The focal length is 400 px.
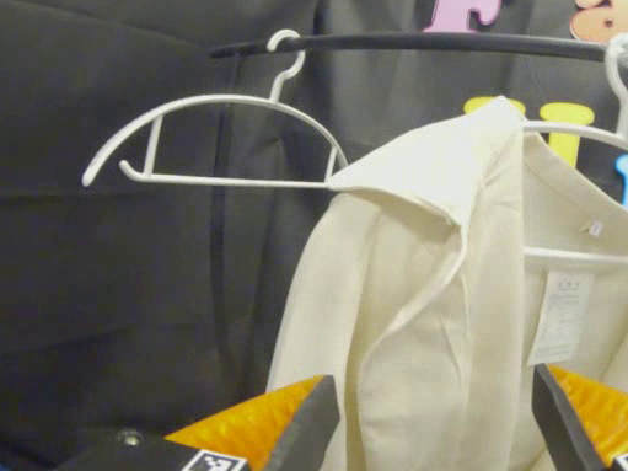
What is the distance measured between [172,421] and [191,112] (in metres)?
0.965

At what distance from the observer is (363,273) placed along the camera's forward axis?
0.218 metres

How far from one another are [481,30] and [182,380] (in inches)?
55.63

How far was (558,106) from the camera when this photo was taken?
29.94 inches

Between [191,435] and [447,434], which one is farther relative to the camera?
[447,434]

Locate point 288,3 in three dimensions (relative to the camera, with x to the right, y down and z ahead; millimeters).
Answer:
(-130, -782, 1009)

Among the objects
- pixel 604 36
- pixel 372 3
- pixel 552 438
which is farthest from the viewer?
pixel 372 3

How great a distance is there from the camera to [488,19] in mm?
875

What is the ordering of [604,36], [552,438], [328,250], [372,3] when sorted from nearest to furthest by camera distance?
[552,438] → [328,250] → [604,36] → [372,3]

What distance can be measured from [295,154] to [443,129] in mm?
973

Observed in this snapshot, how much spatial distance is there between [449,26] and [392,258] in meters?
1.045

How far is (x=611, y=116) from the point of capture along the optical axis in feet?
2.337

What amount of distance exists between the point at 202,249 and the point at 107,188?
1.036ft

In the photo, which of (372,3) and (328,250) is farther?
(372,3)

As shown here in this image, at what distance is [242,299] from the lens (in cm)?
118.3

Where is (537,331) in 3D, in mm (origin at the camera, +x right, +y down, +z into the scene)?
(177, 97, 279)

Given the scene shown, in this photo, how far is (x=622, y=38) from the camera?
0.201 metres

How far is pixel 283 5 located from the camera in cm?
99.7

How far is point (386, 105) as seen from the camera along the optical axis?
1025 mm

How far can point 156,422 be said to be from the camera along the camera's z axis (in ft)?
3.205

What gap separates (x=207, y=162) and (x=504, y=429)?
900 millimetres

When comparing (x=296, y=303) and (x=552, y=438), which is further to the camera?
(x=296, y=303)

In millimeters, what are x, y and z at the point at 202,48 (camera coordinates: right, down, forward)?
(-310, -497, 851)
